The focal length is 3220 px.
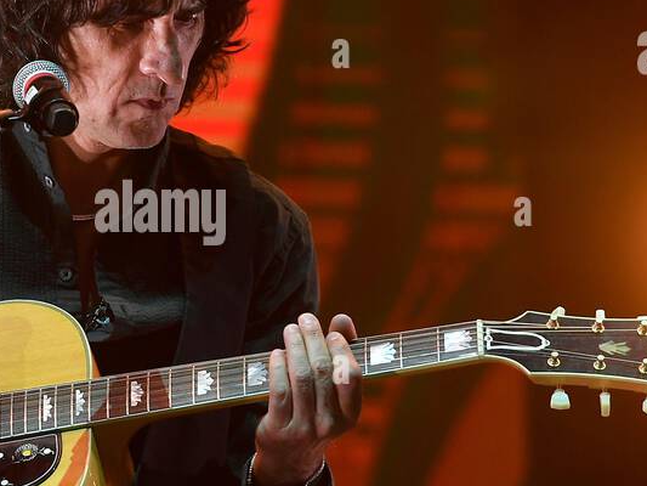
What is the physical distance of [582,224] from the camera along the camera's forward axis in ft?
26.4

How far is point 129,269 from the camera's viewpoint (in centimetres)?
617

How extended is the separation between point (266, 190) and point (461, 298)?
64.7 inches

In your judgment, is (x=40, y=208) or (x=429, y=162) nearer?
(x=40, y=208)

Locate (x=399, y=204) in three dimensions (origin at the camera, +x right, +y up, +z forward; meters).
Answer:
(0.19, 0.09, 8.03)

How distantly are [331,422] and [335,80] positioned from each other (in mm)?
2622

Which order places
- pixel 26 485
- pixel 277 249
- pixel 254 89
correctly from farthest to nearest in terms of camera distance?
pixel 254 89
pixel 277 249
pixel 26 485

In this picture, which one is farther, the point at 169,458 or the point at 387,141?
the point at 387,141

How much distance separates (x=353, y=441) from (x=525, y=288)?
569 millimetres

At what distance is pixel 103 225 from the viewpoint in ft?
20.2

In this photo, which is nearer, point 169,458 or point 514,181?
point 169,458

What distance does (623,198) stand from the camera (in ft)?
26.5

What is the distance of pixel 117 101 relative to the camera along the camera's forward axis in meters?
6.15

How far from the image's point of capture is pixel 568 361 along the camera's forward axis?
5.29m

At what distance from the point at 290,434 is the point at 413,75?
2.64 metres

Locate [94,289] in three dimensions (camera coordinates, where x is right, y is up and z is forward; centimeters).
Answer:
(-43, -9, 608)

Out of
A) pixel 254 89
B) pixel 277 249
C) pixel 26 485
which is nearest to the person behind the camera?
pixel 26 485

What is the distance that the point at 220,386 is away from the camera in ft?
18.0

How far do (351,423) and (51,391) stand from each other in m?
0.51

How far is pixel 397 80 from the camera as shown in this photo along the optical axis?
8023mm

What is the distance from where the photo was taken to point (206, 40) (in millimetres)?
6684

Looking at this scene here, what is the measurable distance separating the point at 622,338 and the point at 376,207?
2810mm

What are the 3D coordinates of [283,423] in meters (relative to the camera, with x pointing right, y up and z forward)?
(-0.07, -0.31, 5.51)
